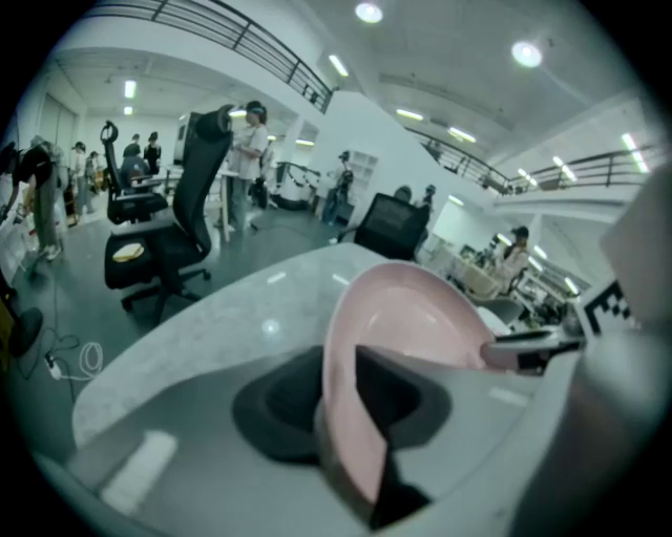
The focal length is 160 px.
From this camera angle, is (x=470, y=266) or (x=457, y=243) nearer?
(x=470, y=266)

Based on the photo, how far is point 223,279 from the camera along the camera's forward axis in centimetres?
113.5

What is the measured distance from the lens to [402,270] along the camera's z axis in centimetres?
15.8

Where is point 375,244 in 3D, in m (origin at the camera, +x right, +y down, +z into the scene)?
(0.299, -0.201, 1.226)

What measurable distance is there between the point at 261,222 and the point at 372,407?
107.43 inches

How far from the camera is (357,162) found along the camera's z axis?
11.421 feet

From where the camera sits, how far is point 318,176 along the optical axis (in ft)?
12.357

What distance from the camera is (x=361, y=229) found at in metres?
1.220

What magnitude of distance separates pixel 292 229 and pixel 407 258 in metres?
2.001

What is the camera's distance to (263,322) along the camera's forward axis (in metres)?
0.171

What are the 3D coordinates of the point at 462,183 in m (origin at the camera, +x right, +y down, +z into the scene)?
(3.941, -2.762, 3.853)

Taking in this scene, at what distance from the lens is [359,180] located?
3638 millimetres

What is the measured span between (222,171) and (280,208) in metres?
2.297

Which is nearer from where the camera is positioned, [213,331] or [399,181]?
[213,331]

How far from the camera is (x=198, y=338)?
0.124 m

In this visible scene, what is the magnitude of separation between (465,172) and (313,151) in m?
4.924

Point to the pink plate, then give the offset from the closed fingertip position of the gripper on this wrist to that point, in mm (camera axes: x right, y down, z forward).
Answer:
(410, 315), offset (70, -5, 48)

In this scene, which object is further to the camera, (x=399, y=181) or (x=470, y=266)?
(x=399, y=181)
